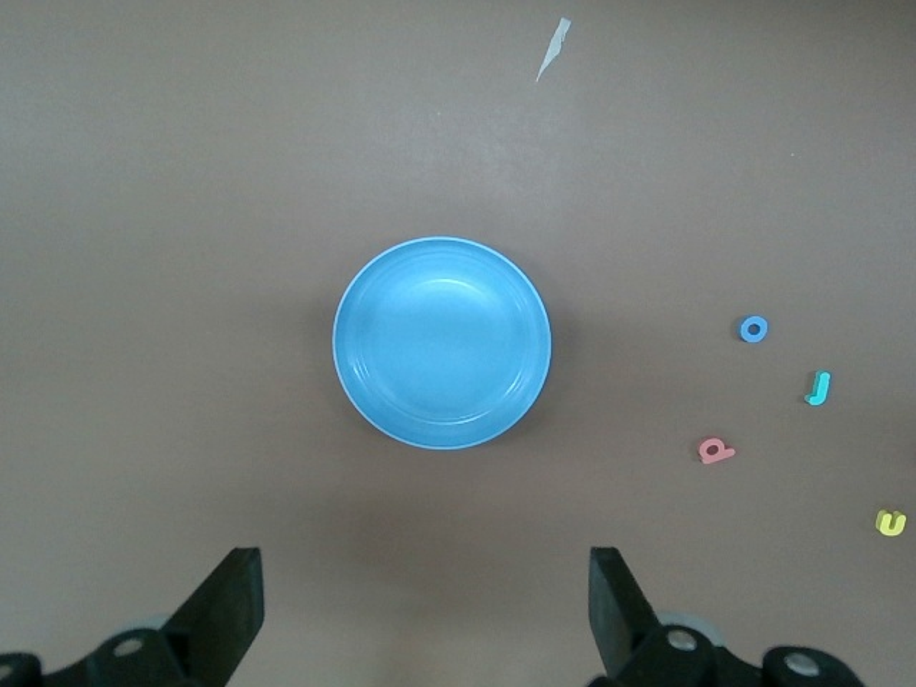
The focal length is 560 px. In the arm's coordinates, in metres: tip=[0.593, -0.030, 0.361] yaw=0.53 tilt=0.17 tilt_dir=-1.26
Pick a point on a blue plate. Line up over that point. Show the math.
Blue plate: at (440, 325)
Where the gripper would land: (464, 317)
Gap right in the image ≈ -0.023 m
Gap up in the image ≈ -0.006 m
Image right, in the arm's axes = (cos(yaw), sin(yaw)) = (cos(0.53), sin(0.53)) = (0.863, 0.506)
Image up, in the arm's axes = (-sin(yaw), cos(yaw)) = (-0.506, 0.863)
Move = gap right * image right + gap up * image up = -0.023 * (0.863, 0.506) + (-0.006) * (-0.506, 0.863) = (-0.017, -0.017) m
New position = tip + move = (0.593, -0.030) + (-0.017, -0.017) = (0.576, -0.047) m
Length of the move = sqrt((-0.017)^2 + (-0.017)^2) = 0.024 m
Lined up before the move (within 0.02 m)? 0.024 >= 0.02, so no
